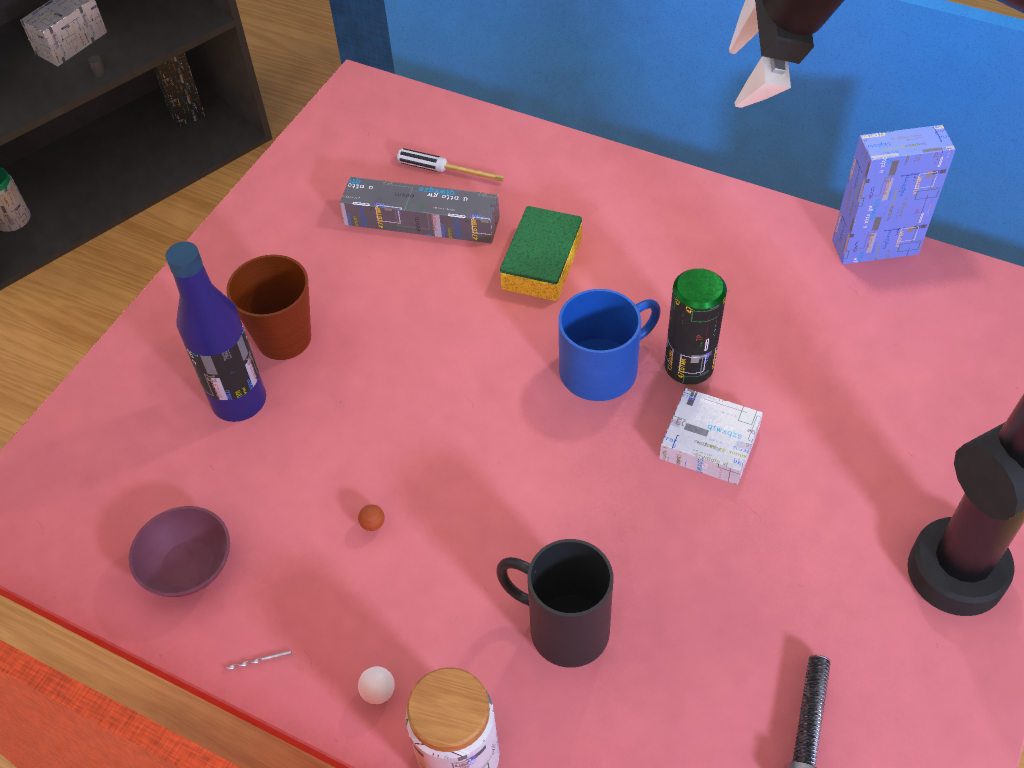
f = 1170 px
Question: How far away from the viewer does the jar at (452, 721) sit in cm? Just the number.
Answer: 92.0

Question: Is the ball at (376, 685) nearer to the point the photo was taken from than the mug at (602, 330)?
Answer: yes

Question: How far off is the surface at (245, 415) from whoever took this picture in cm? Just the number.
Answer: 124.3

